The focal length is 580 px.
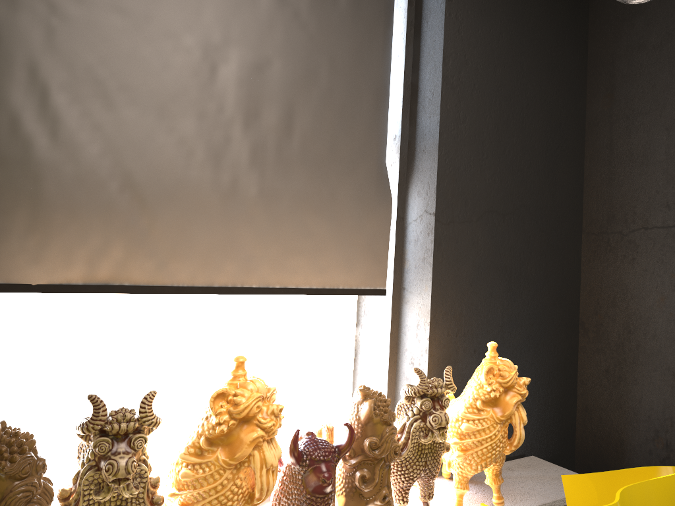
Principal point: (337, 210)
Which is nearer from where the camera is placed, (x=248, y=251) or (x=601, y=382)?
(x=248, y=251)

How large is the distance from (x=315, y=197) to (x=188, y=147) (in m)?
0.59

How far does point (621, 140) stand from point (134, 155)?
2.46 m

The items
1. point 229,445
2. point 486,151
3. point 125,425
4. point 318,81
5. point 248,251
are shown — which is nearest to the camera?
point 125,425

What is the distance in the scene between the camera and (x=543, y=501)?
237cm

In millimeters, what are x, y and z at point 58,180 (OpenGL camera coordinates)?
(-939, 103, -1960)

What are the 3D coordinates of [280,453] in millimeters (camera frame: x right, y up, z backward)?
(-163, -695, -1667)

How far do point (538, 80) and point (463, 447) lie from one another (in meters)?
1.90

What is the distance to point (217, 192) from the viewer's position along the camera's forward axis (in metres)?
2.29

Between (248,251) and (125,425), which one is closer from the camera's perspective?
(125,425)

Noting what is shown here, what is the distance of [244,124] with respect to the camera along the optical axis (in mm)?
2379

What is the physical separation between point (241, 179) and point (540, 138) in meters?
1.64

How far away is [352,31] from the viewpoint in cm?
269

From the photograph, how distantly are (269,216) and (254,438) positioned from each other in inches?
40.6

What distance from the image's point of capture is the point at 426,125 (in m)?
2.75

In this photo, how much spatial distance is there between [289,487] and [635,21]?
2.85 m

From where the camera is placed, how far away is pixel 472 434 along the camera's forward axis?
215 cm

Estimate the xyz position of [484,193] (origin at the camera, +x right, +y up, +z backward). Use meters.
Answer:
(0.71, 0.08, -2.82)

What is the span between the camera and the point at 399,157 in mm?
2816

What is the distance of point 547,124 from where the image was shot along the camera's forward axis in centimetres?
310

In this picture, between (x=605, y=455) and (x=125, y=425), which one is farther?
(x=605, y=455)

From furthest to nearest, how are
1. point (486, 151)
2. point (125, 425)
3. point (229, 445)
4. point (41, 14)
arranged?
point (486, 151), point (41, 14), point (229, 445), point (125, 425)

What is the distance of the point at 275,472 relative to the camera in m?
1.65
